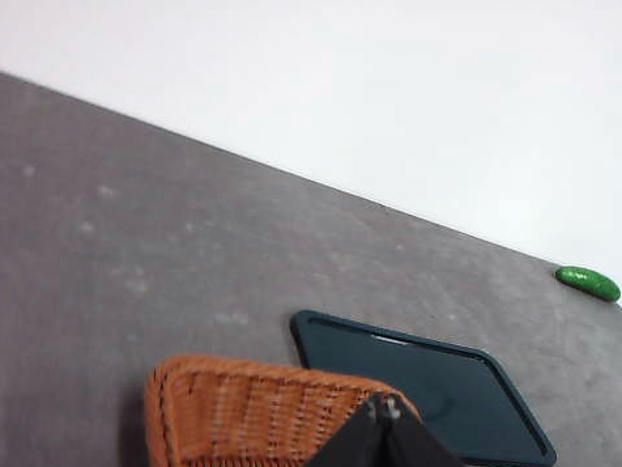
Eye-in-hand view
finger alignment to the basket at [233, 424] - 0.096 m left, 0.139 m down
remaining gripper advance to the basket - 0.211 m
